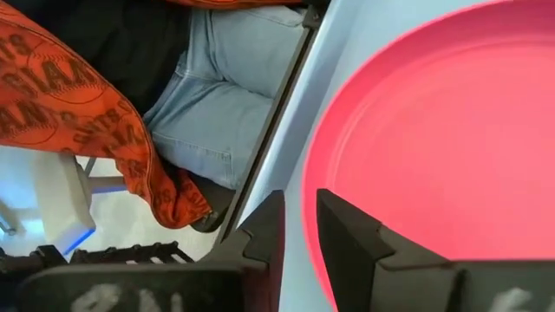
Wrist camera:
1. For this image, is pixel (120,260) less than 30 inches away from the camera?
yes
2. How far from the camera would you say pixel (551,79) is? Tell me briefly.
The estimated depth of pixel (551,79) from the camera is 18.2 centimeters.
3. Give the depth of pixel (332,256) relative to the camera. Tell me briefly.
Pixel (332,256) is at a depth of 8.6 centimeters.
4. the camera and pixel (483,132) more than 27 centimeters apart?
no
